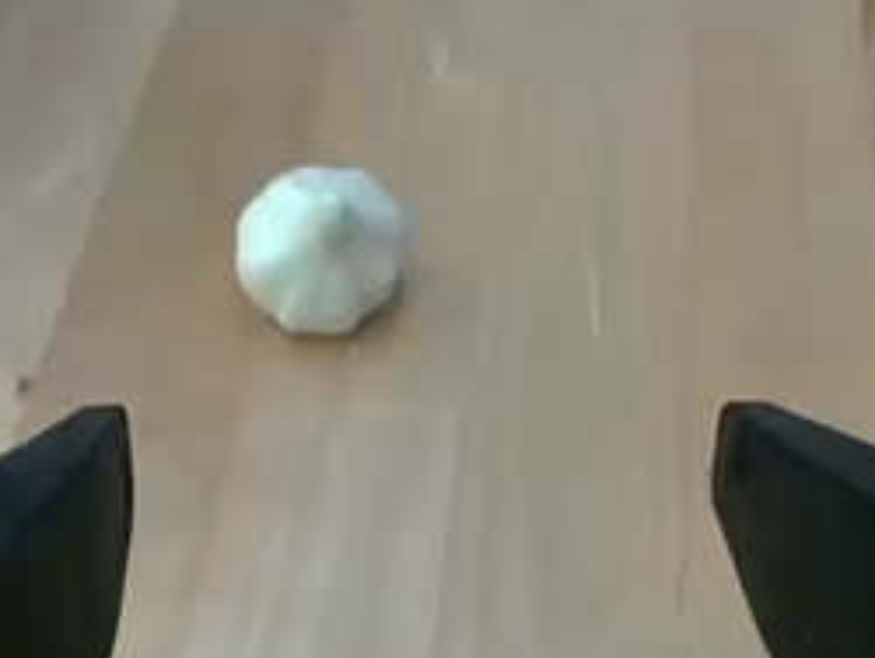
Would you mind estimating how wide the loose garlic bulb is? I need it in millimetres. Format: JSON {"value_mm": 38}
Depth to the loose garlic bulb, please. I need it in millimetres. Format: JSON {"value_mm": 240}
